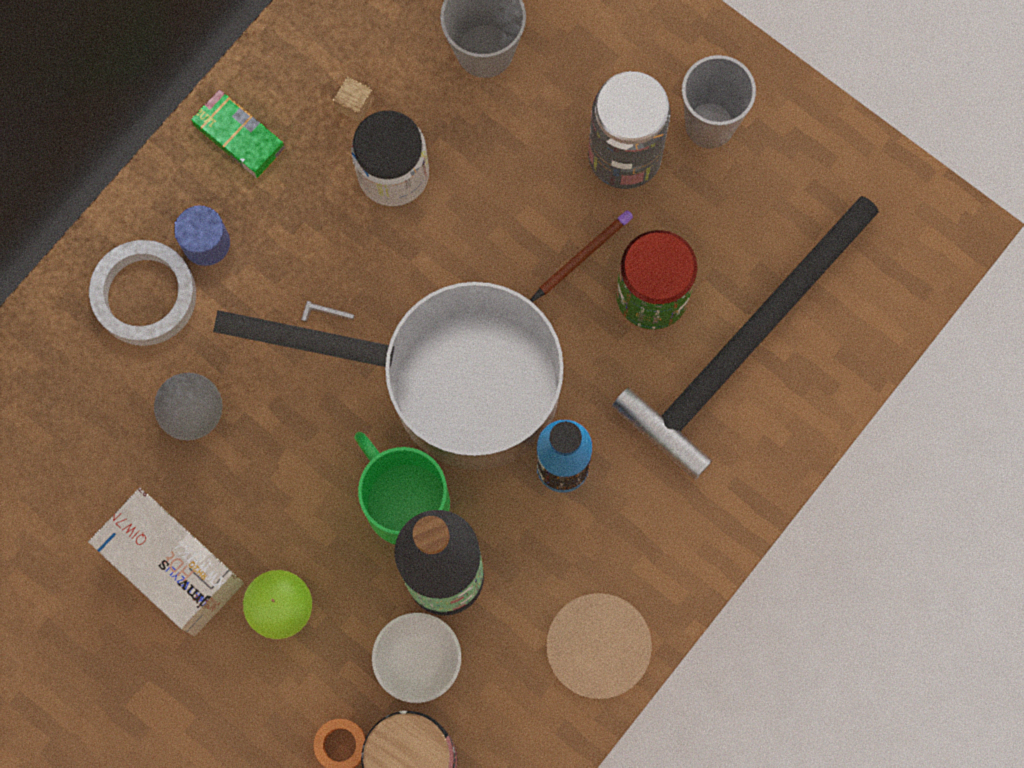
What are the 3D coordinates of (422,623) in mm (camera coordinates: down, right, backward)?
(232, -87, -1942)

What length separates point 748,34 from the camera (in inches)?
82.10

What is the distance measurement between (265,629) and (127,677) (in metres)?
0.154

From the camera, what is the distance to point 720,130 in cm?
198.1

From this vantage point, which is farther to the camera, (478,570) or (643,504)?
(643,504)

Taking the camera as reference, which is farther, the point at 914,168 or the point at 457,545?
the point at 914,168

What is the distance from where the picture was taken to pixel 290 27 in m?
2.091

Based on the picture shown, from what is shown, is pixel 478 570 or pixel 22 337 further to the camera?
pixel 22 337

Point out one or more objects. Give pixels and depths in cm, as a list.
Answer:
- box [166, 562]: 189.2 cm
- cup [483, 33]: 208.4 cm

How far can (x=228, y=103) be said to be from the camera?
204.9 centimetres

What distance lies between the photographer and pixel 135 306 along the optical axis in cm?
202.8

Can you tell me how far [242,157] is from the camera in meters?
2.036

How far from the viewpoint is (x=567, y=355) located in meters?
2.013

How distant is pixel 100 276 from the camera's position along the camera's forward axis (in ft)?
6.595

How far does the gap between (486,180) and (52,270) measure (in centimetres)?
45.2

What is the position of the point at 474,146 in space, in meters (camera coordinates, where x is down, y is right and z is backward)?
(-0.245, -0.039, -2.061)

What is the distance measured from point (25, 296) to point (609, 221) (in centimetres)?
59.9

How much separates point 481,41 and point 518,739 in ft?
2.351
